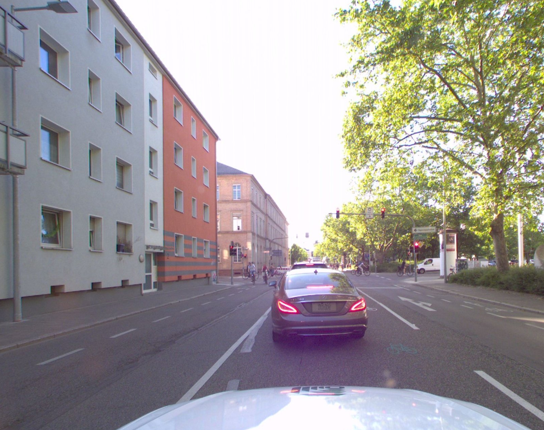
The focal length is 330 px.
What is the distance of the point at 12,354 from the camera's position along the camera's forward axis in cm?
661

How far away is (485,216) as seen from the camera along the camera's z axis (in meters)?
16.4

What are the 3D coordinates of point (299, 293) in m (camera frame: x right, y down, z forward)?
(0.50, 1.35, 5.62)

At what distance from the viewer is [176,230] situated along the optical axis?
20.8 m

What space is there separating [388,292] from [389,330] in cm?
979

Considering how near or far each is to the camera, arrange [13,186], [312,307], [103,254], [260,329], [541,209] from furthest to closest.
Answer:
[541,209]
[103,254]
[13,186]
[260,329]
[312,307]

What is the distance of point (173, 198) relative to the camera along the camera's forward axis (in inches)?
817

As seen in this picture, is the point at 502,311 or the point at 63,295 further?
the point at 63,295

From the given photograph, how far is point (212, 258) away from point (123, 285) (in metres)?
11.7

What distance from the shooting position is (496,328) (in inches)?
261

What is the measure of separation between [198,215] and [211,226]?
272 centimetres

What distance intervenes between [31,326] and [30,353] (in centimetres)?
295

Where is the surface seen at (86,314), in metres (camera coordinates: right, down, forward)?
(-5.88, 3.19, 11.02)

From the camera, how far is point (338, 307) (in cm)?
559

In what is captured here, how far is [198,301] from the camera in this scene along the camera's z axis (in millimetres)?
15121

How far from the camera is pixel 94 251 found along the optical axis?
43.9 ft

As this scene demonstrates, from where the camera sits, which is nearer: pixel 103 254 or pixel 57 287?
pixel 57 287

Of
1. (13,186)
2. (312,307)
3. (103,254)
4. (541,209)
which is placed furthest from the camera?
(541,209)

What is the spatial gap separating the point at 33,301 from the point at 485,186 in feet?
63.7

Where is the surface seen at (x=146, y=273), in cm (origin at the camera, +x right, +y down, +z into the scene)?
(-622, 293, 1717)

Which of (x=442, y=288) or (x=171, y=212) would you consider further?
(x=171, y=212)

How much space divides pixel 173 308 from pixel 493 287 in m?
15.0

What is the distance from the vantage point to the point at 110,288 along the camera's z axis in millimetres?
14494
